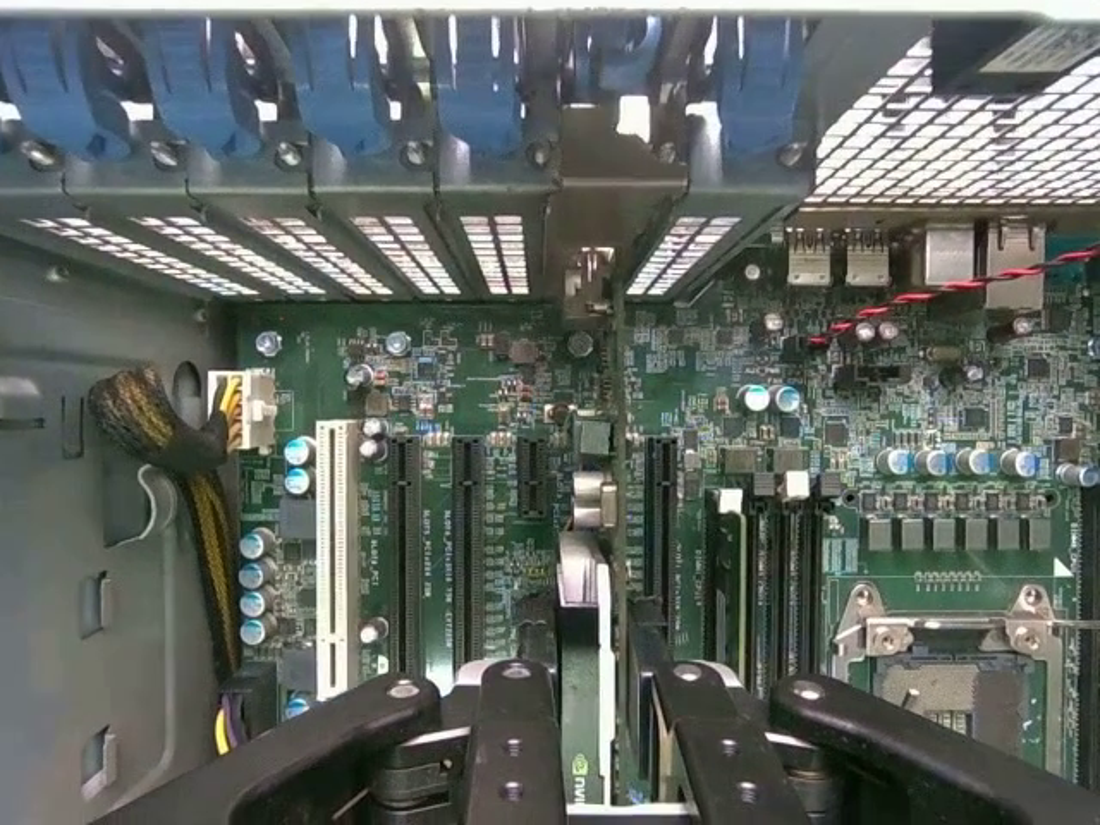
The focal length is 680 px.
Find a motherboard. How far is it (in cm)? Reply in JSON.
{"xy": [849, 502], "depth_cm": 21.9}
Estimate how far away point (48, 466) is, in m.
0.145
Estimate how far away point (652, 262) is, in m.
0.163
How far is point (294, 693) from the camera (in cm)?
21.3
